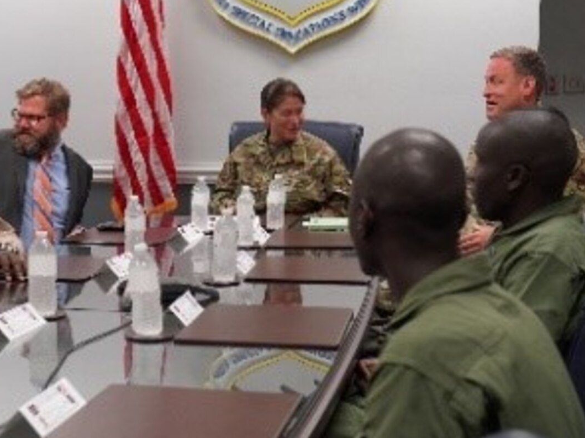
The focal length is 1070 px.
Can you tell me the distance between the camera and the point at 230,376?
6.14 ft

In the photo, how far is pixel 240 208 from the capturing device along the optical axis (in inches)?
138

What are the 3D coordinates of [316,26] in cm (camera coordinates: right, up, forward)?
(12, 98, 549)

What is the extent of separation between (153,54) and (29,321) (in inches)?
128

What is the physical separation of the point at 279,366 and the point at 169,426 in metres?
0.44

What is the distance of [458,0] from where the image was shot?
538cm

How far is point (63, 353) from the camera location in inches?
81.4

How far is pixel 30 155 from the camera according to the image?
4313 millimetres

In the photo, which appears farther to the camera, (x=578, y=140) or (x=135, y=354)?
(x=578, y=140)

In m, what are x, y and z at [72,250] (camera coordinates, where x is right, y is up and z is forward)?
(-0.72, -0.10, 3.46)

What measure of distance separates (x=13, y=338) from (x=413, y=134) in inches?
40.5

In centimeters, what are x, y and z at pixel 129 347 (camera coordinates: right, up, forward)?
(-33, -26, 211)

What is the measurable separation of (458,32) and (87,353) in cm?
375

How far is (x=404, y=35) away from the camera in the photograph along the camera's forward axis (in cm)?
545

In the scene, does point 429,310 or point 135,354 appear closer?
point 429,310

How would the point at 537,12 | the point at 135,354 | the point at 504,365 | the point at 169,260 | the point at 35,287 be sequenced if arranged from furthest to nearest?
the point at 537,12, the point at 169,260, the point at 35,287, the point at 135,354, the point at 504,365

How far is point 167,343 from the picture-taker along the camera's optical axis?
7.04 feet

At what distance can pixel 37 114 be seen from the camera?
168 inches

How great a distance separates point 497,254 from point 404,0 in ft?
10.5

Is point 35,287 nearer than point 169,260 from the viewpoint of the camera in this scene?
Yes

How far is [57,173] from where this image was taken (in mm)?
4386

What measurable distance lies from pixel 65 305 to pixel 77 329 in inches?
11.2

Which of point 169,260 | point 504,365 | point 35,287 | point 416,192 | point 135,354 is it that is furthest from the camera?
point 169,260
